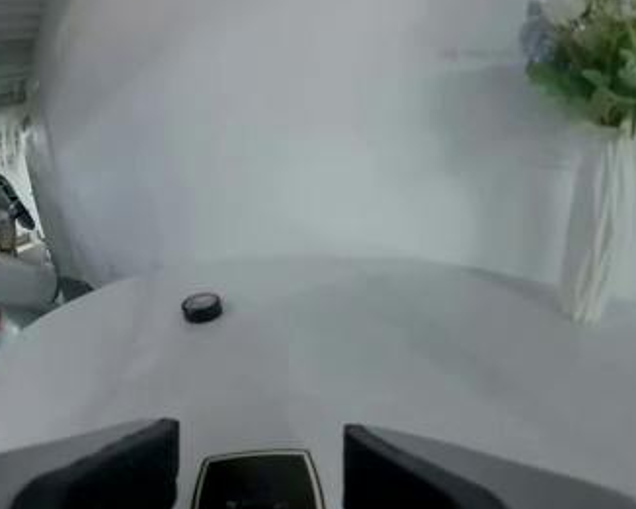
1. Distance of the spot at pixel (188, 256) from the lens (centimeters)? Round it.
The spot at pixel (188, 256) sits about 94cm away.
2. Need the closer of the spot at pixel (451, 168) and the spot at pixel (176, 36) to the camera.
Going with the spot at pixel (451, 168).
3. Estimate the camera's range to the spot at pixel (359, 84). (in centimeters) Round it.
47cm, roughly.
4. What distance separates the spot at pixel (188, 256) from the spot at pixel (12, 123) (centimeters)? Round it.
Roughly 366cm.
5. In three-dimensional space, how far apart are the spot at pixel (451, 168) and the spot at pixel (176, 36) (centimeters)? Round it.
approx 78cm
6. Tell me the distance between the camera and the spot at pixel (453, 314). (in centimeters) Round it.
Looks like 33cm.
